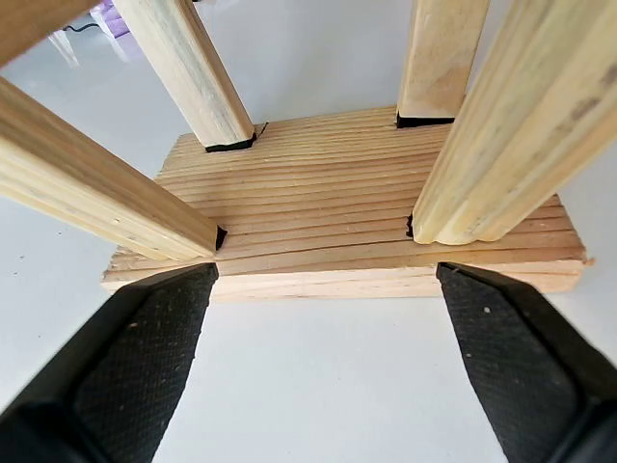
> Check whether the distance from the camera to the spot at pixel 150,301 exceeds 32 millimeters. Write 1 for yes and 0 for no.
1
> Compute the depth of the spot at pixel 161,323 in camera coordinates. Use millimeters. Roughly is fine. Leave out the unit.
69
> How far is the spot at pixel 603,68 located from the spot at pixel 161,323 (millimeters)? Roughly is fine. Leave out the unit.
115
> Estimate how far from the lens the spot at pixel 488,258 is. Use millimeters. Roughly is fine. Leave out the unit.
126
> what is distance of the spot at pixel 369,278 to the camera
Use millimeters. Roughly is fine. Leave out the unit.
139
